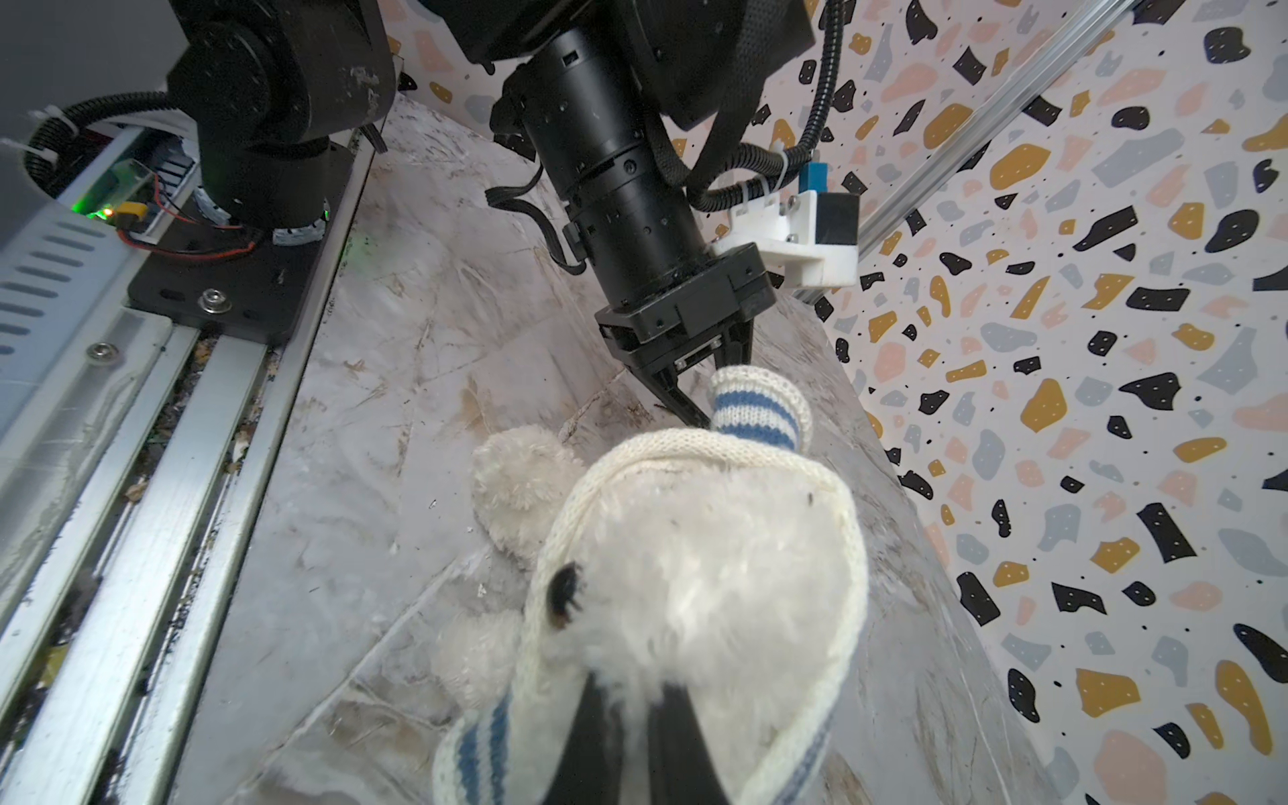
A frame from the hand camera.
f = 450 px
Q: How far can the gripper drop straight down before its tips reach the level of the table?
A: 7 inches
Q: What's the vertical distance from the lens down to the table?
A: 11 inches
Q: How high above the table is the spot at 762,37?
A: 10 inches
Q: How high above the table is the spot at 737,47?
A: 10 inches
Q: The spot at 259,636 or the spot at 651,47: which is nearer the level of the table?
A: The spot at 259,636
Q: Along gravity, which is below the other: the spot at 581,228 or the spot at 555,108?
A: The spot at 581,228
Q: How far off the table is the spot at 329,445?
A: 0 inches
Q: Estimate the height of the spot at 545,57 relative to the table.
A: 8 inches
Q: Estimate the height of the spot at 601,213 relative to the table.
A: 7 inches
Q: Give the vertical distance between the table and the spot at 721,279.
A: 8 inches
